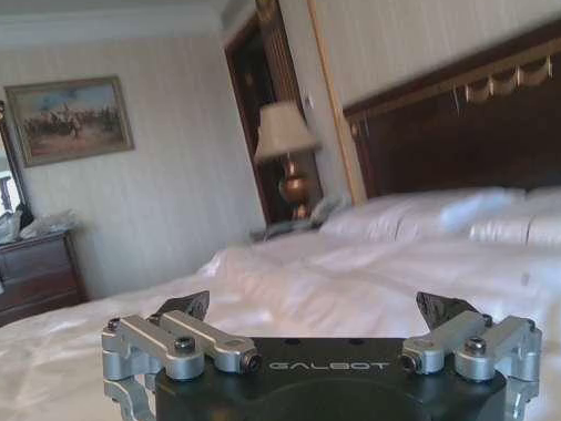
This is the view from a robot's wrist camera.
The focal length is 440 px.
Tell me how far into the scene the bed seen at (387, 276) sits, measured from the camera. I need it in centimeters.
Somewhere near 86.6 cm.

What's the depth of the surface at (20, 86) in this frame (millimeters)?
Its depth is about 3264 mm.

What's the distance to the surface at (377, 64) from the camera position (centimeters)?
The surface at (377, 64) sits about 209.4 cm away.

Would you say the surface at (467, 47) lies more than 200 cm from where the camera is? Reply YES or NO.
NO

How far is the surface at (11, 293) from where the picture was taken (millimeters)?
Depth: 2825 mm.

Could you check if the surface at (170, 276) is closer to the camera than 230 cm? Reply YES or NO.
NO

